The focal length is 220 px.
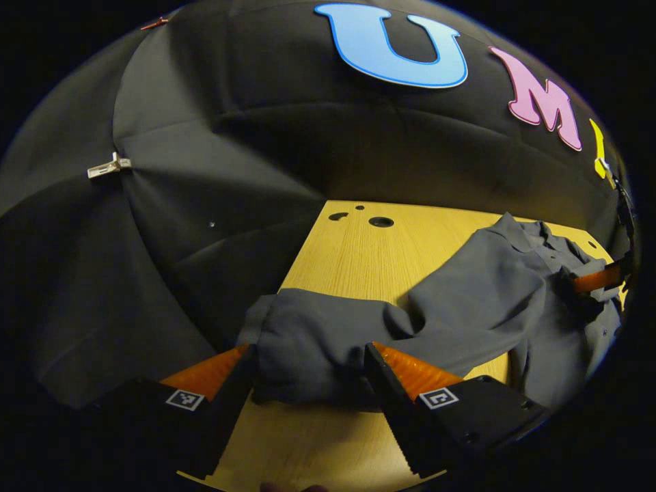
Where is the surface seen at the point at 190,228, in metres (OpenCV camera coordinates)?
(-0.294, -0.045, 0.405)

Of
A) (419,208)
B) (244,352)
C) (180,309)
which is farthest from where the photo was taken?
(419,208)

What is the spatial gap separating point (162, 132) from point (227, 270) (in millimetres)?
399

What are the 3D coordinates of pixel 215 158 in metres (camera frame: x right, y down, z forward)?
(-0.235, -0.215, 0.389)

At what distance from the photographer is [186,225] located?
39.6cm

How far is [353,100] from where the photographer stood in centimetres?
34.1

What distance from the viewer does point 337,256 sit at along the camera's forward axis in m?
0.34

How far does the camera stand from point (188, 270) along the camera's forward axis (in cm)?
42.4

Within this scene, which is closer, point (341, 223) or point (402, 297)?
point (402, 297)

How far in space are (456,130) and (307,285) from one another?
471 millimetres

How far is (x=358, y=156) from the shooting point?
17.44 inches

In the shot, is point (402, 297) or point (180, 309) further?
point (180, 309)

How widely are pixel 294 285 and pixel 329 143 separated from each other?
13.52 inches

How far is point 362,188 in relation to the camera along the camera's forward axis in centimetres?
51.3

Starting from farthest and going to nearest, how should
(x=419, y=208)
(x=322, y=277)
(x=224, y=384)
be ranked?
(x=419, y=208)
(x=322, y=277)
(x=224, y=384)

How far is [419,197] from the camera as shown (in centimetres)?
50.9

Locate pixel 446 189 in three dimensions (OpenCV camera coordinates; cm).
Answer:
(29.8, -16.0, 47.4)

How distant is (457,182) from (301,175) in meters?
0.38

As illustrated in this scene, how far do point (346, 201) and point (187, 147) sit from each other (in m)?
0.41

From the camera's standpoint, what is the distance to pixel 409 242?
0.37m

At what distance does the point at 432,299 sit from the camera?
225 millimetres

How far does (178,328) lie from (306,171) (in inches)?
20.54
